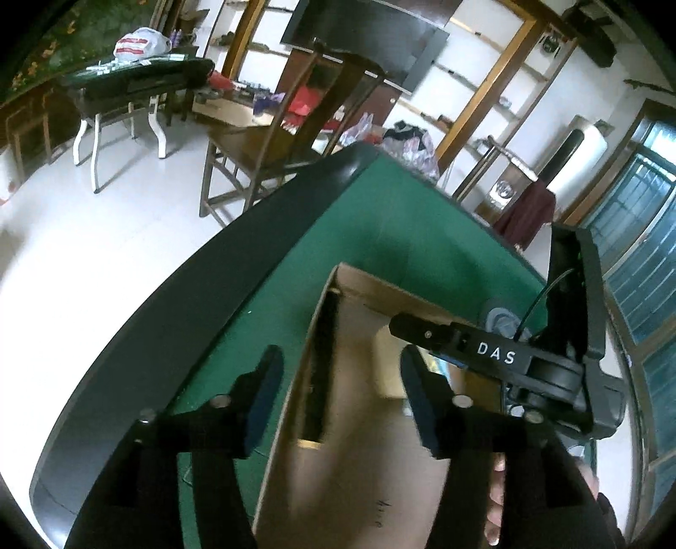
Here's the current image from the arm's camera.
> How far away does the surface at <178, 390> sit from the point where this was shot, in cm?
The surface at <178, 390> lies at roughly 14.1 centimetres from the camera.
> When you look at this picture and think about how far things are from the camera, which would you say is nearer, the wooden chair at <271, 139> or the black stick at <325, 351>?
Between the wooden chair at <271, 139> and the black stick at <325, 351>, the one closer to the camera is the black stick.
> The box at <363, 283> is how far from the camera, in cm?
The box at <363, 283> sits 24.0 centimetres from the camera.
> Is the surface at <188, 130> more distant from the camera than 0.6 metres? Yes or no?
yes
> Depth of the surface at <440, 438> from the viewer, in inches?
The distance from the camera to the surface at <440, 438> is 2.5 inches.
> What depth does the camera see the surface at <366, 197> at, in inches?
From where the picture was taken, the surface at <366, 197> is about 16.1 inches away.
